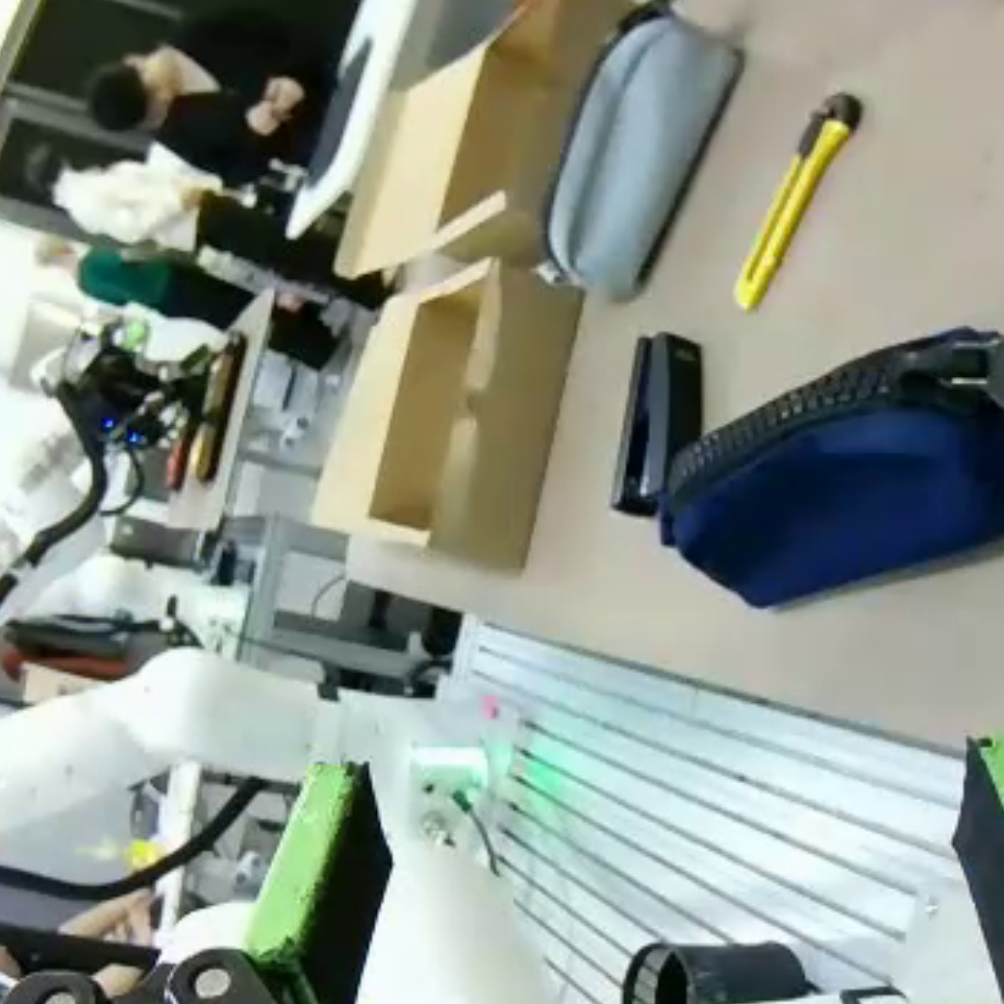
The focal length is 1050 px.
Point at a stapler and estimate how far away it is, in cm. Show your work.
Position in the image: (667, 364)
Opposite edges: (646, 514), (677, 335)
Apparent span = sqrt((677 - 646)**2 + (514 - 335)**2) = 182 px
Actual span ~ 11.8 cm
Depth = focal length * actual span / apparent span = 1050 * 11.8 / 182 = 68.1 cm
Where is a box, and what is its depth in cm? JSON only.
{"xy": [463, 460], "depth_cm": 81.6}
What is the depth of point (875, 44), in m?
0.59
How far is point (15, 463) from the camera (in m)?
1.12
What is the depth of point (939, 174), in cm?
51.8
